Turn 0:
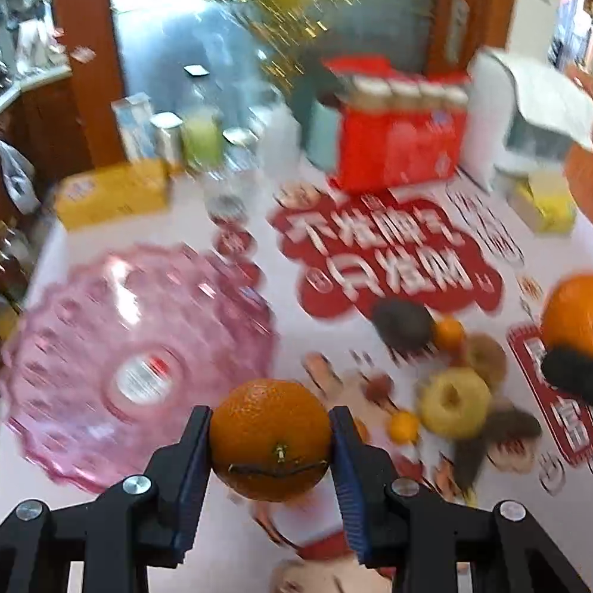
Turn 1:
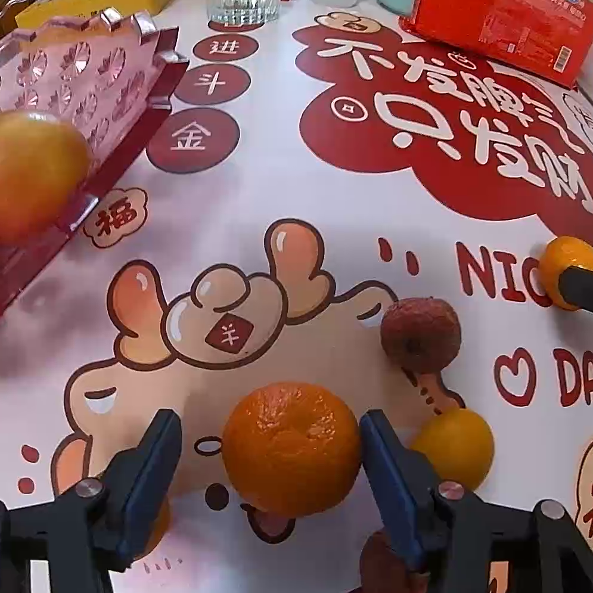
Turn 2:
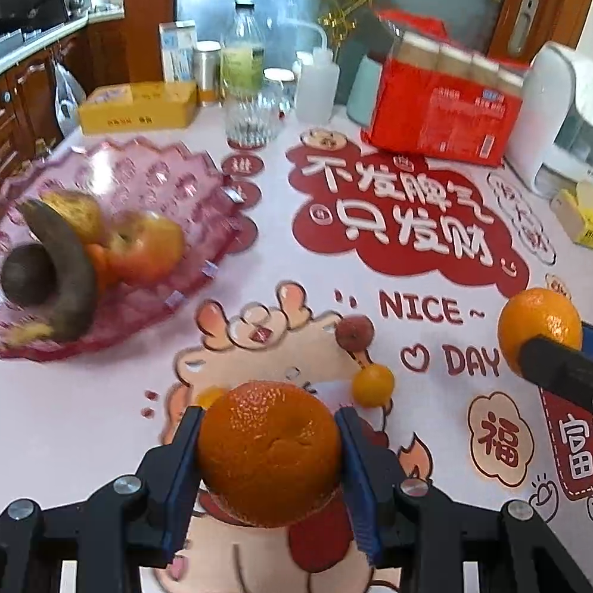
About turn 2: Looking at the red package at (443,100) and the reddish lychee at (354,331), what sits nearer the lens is the reddish lychee.
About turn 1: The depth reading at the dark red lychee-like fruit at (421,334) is 127 mm.
